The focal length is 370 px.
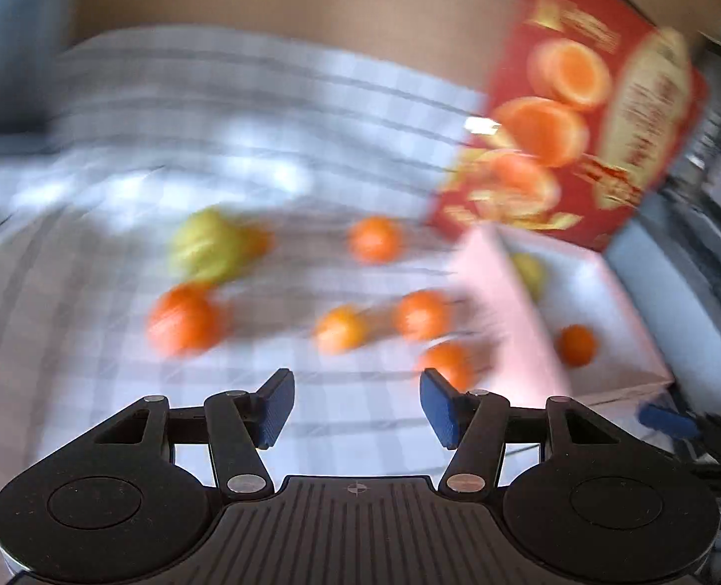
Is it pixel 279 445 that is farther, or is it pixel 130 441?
pixel 279 445

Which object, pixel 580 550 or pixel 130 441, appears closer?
pixel 580 550

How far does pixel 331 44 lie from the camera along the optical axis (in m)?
0.310

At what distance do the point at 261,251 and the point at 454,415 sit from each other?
242 mm

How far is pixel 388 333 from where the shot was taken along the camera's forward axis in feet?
0.983

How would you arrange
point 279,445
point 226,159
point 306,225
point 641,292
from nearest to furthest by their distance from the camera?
point 279,445 → point 226,159 → point 306,225 → point 641,292

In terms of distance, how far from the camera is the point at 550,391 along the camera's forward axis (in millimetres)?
233

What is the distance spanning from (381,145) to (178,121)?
221 mm

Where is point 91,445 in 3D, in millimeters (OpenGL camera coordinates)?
(-58, -34, -60)

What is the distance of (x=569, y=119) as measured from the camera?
0.299 m

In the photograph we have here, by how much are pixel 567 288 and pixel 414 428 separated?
1.038 ft

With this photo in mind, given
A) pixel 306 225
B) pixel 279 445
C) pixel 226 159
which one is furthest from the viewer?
pixel 306 225

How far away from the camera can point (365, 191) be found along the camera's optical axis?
14.72 inches

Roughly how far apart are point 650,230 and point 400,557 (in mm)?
544

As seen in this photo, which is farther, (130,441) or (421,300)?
(421,300)

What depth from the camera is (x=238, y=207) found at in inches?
12.47

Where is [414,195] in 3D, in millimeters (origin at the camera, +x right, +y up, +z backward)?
(61, 109, -408)

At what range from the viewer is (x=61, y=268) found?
0.223 meters

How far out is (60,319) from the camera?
20.7 cm

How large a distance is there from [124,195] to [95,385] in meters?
0.174

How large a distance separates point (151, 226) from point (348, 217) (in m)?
0.193

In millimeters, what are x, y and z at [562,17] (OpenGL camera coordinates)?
(194, 259, -240)

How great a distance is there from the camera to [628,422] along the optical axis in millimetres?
308
